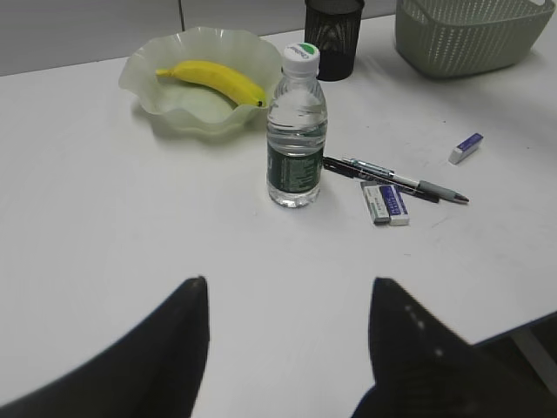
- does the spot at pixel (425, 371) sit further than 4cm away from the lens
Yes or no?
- Yes
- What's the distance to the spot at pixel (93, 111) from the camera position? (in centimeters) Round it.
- 57cm
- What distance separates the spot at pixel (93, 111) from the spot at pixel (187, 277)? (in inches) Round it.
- 12in
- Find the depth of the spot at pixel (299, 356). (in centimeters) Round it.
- 36cm
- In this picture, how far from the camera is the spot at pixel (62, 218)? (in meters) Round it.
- 0.45m
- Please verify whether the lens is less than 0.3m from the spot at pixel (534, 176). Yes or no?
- No
